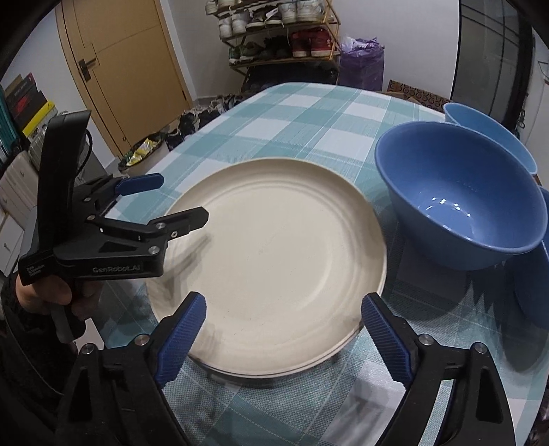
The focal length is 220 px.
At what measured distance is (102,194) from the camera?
15.5 centimetres

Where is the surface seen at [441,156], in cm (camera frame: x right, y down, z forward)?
(18.3, -7.9, 18.0)

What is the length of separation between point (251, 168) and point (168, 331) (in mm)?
187

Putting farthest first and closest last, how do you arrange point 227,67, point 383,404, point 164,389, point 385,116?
point 227,67
point 385,116
point 164,389
point 383,404

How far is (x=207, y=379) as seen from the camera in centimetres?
13.6

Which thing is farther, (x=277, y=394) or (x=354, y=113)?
(x=354, y=113)

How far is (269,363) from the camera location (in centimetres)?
11.8

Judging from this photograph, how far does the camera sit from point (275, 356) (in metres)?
0.12

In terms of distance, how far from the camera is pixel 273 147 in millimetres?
317

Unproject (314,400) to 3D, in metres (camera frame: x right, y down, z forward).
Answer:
(0.028, 0.128, 0.117)

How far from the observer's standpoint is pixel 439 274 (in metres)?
0.16

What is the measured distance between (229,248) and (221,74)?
6.327 feet

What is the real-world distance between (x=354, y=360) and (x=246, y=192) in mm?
187

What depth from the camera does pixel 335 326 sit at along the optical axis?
128mm

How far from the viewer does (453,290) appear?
0.14 m

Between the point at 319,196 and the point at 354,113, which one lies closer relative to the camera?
the point at 319,196

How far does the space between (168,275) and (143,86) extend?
6.690ft

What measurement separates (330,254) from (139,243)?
0.14 metres

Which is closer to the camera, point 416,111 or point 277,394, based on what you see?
point 277,394

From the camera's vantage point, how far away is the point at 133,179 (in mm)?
193

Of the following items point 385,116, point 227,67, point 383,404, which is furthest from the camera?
point 227,67

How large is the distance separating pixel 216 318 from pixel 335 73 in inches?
50.38

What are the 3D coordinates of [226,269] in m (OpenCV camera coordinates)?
(-0.041, 0.040, 0.181)
